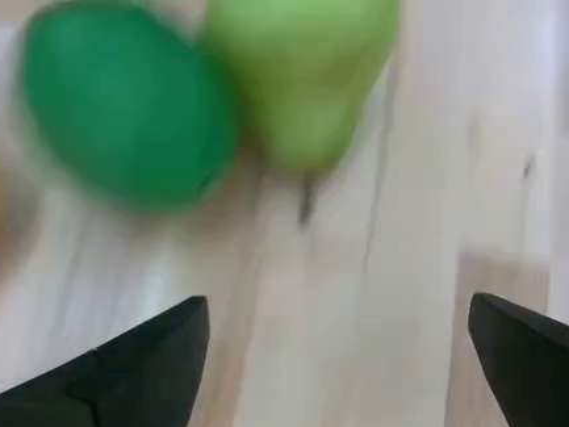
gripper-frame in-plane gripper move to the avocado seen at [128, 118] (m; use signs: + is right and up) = (-0.07, 0.05)
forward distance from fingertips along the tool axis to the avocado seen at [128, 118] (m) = 0.04
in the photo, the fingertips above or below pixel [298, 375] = above
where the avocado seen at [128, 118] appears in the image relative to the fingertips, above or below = above
